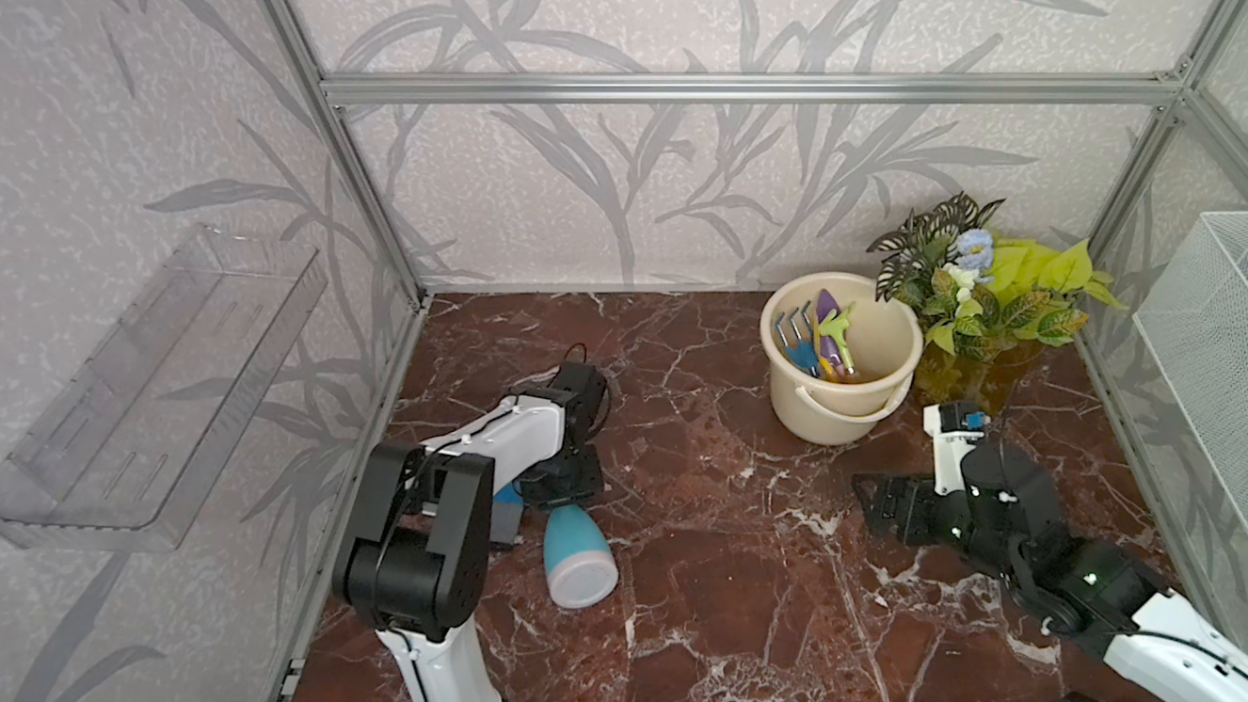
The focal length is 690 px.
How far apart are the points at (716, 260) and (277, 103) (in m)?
0.683
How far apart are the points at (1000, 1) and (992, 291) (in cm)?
37.6
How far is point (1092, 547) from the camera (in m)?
0.566
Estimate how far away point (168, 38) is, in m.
0.726
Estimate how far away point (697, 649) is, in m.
0.845
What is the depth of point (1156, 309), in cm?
86.2
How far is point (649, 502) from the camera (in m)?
0.973
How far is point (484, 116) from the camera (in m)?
1.013
